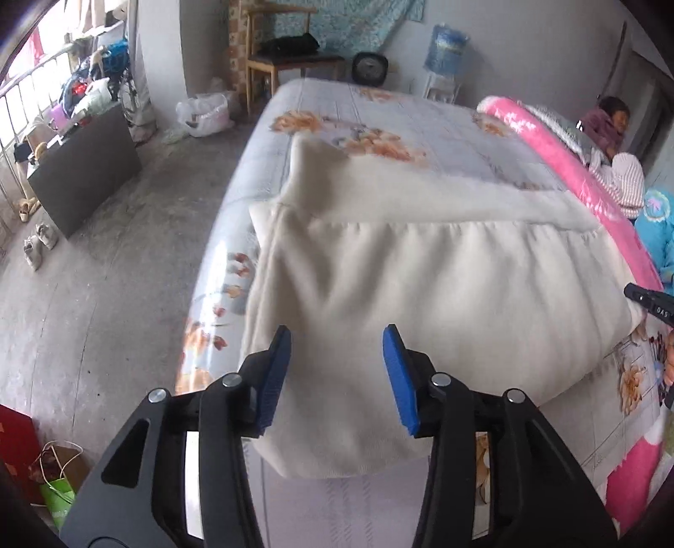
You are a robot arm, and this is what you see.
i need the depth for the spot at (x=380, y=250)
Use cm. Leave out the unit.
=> 17.8
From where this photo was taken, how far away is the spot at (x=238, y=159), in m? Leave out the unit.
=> 1.049
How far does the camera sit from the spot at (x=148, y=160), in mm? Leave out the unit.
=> 1009
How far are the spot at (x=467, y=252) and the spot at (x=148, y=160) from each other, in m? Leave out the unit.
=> 1.496
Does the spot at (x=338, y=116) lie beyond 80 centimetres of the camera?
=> Nope
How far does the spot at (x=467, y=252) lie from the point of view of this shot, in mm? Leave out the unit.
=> 178
